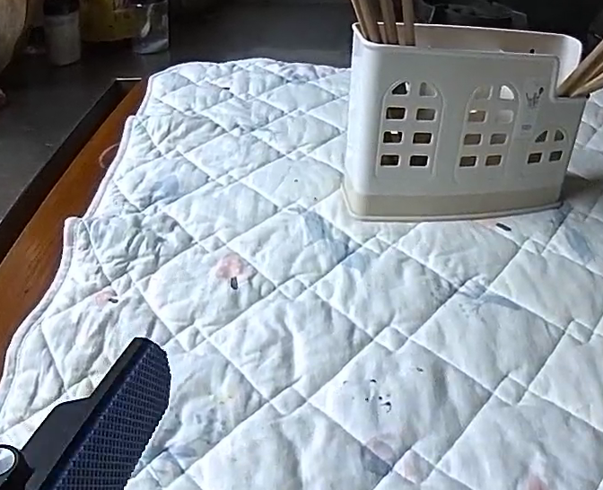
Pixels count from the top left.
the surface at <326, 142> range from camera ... 54 cm
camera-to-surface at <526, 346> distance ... 32 cm
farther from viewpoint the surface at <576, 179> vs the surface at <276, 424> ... The surface at <576, 179>
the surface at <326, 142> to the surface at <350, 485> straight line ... 37 cm
